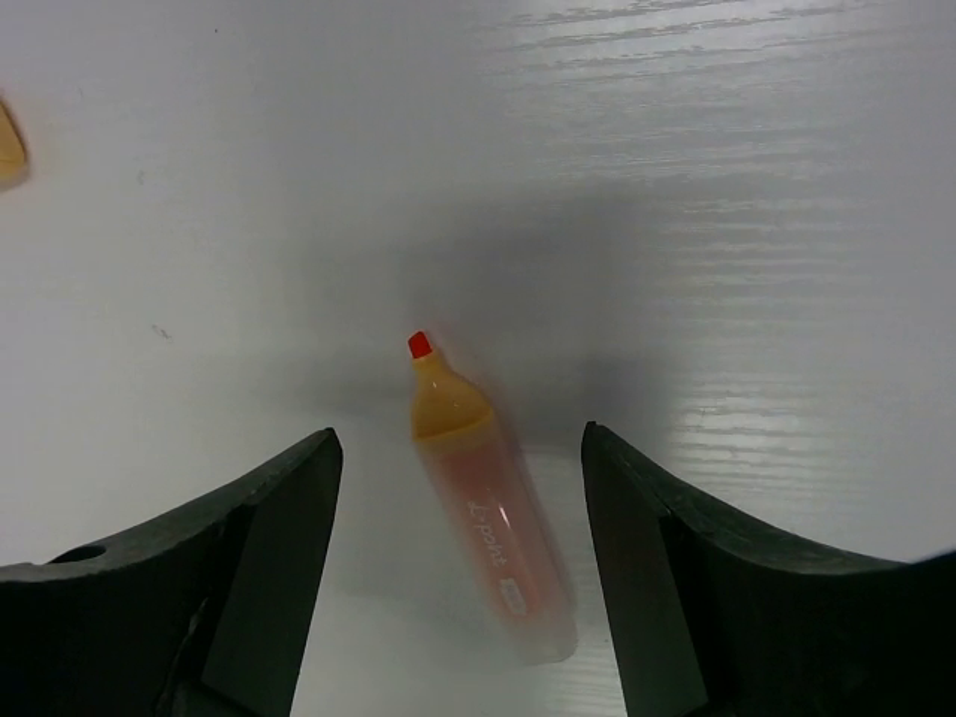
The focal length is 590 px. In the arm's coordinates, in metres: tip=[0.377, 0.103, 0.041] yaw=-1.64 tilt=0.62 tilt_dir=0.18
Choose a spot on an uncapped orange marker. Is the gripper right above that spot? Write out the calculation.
Uncapped orange marker: pixel (489, 508)
Where the gripper would land: (465, 430)
Gap right in the image ≈ 0.007 m
Gap up in the image ≈ -0.024 m
Image right, in the arm's axes = (cos(yaw), sin(yaw)) = (cos(-1.64), sin(-1.64)) = (-0.069, -0.998)
Image up, in the arm's axes = (-sin(yaw), cos(yaw)) = (0.998, -0.069)
Move = gap right × image right + gap up × image up = 0.007 × (-0.069, -0.998) + (-0.024) × (0.998, -0.069) = (-0.024, -0.005) m
Goal = tip + move = (0.377, 0.103) + (-0.024, -0.005) = (0.353, 0.098) m
Distance to move = √((-0.024)² + (-0.005)²) = 0.025 m
Lined up (within 0.02 m)? 0.025 ≥ 0.02, so no
